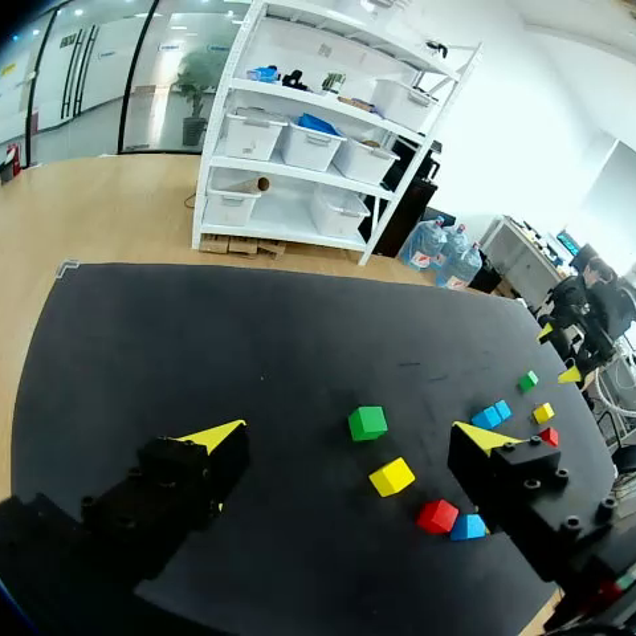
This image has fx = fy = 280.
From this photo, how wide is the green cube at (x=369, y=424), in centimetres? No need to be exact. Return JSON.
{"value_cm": 4}
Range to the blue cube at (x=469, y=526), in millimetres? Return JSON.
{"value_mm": 231}
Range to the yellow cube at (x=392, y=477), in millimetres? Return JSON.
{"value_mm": 249}
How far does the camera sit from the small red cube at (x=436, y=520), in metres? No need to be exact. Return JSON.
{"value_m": 0.23}
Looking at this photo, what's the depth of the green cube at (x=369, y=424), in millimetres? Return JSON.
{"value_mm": 284}
